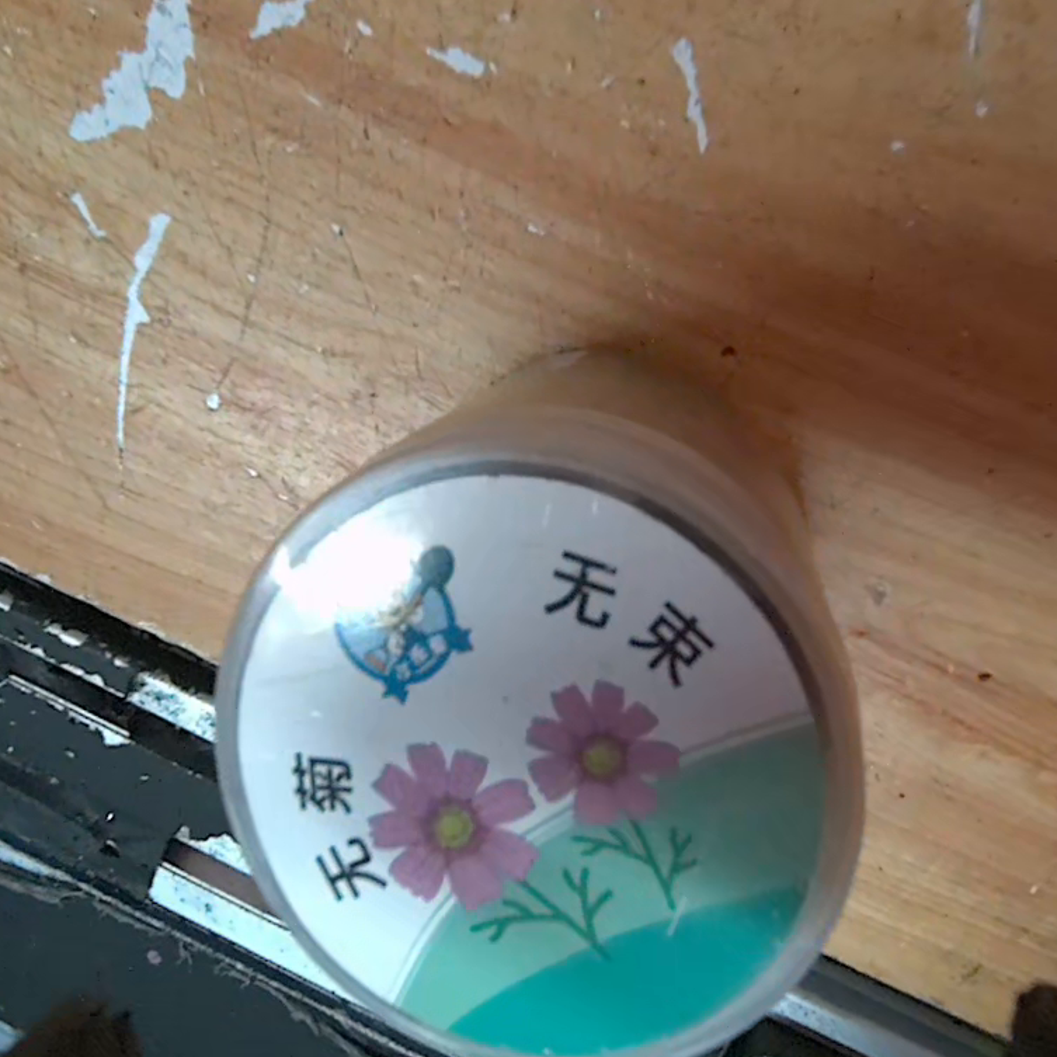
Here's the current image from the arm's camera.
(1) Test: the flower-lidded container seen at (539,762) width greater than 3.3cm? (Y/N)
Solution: Y
